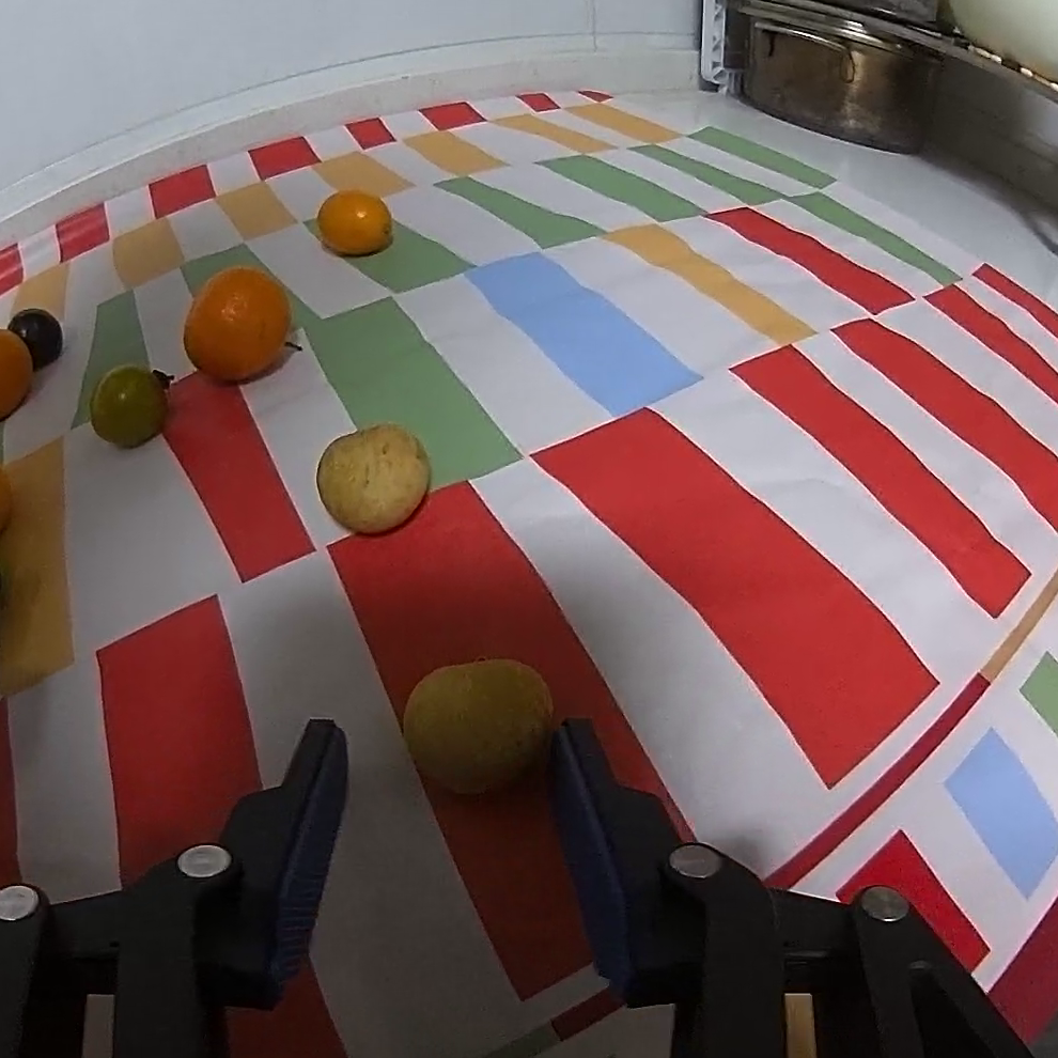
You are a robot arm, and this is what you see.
**Question:** How wide does the yellow-brown fruit at (x=479, y=726) measure? No need to be exact.
**Answer:** 3 cm

**Question:** I want to know how far the yellow-brown fruit at (x=479, y=726) is from the camera. No need to be exact.
**Answer:** 12 cm

